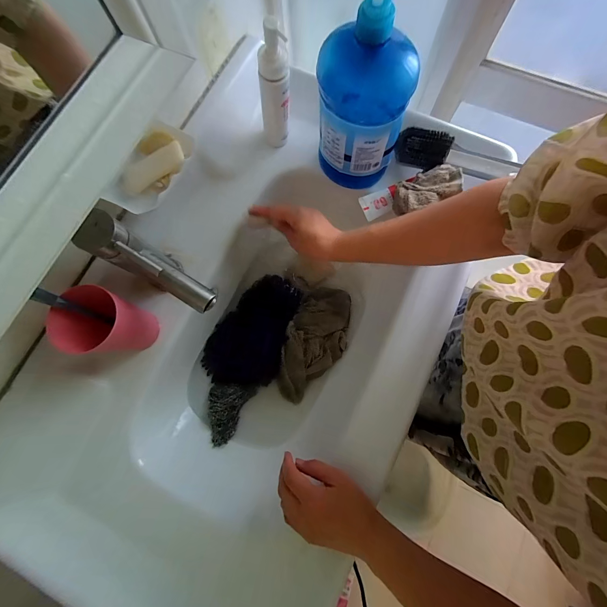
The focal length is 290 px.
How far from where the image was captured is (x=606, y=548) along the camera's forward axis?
0.174 meters

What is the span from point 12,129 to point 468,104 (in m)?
0.752

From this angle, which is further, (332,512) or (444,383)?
(444,383)

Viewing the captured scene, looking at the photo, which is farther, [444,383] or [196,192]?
[196,192]

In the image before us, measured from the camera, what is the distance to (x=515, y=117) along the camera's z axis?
521mm

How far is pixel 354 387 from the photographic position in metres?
0.454

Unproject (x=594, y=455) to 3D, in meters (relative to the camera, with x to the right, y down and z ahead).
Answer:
(0.182, 0.095, 0.180)

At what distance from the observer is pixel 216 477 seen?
1.407 ft

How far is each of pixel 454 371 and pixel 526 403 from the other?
0.177 meters

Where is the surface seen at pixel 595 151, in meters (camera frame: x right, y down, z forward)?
(0.169, -0.088, 0.167)

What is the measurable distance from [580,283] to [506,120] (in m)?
0.472

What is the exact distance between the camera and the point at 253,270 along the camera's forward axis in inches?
20.94

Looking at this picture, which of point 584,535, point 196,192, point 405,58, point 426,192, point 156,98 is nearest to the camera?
point 584,535

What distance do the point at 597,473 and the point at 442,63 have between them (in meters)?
0.614

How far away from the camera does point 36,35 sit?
37.6cm

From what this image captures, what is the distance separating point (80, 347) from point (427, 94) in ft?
2.278

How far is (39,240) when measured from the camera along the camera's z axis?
7.64 inches

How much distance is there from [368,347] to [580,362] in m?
0.306

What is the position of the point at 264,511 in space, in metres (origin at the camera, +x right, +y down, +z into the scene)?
(-0.056, 0.300, 0.417)

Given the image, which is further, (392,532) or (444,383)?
(444,383)

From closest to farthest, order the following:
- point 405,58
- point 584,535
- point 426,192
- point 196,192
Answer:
point 584,535, point 405,58, point 426,192, point 196,192

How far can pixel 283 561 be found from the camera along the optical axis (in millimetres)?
415

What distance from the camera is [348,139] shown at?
1.221ft
